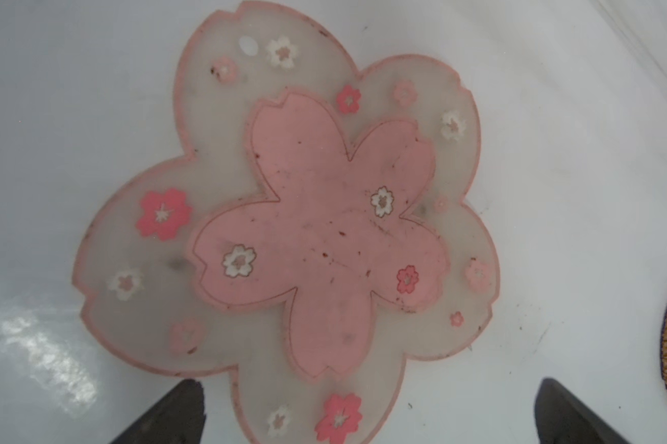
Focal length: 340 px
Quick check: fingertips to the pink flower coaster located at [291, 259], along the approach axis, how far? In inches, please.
1.7 inches

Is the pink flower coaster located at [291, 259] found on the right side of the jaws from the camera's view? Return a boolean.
False

